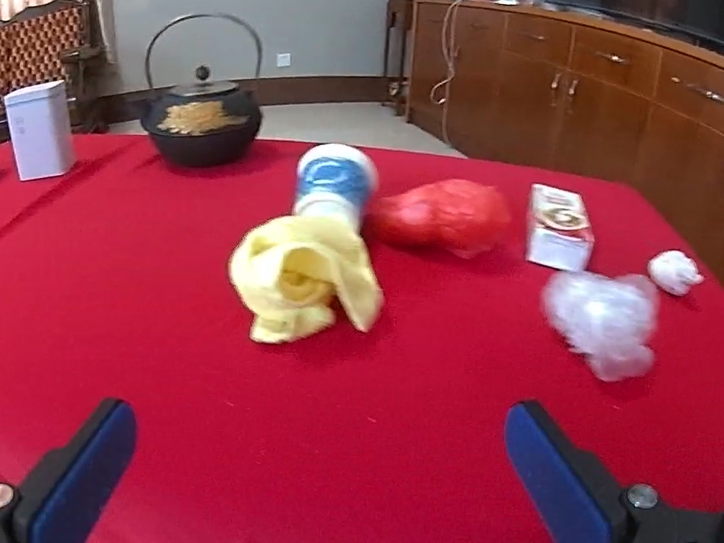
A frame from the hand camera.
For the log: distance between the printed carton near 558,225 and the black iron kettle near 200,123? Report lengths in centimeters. 39.2 centimeters
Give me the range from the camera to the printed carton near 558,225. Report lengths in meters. 0.346 meters
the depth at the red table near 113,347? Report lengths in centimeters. 26.2 centimeters
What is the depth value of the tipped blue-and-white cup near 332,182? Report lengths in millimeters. 348 millimeters
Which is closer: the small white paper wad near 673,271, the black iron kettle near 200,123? The small white paper wad
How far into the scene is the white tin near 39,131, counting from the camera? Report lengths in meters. 0.476 meters
